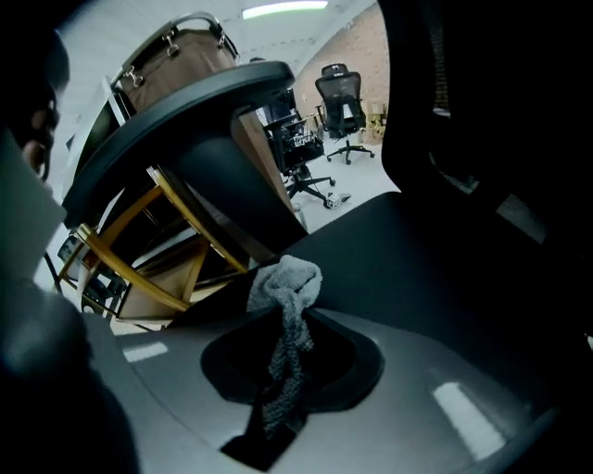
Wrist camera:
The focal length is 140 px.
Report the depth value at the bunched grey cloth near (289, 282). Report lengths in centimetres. Around 11.1 centimetres.
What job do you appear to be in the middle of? I seem to be handling a piece of knotted or twisted grey fabric around a chair.
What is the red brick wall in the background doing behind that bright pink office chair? The office chair there is black, not pink.
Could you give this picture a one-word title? Workspace
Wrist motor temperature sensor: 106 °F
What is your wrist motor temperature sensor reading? 106 °F
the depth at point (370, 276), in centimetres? Around 11.8 centimetres.
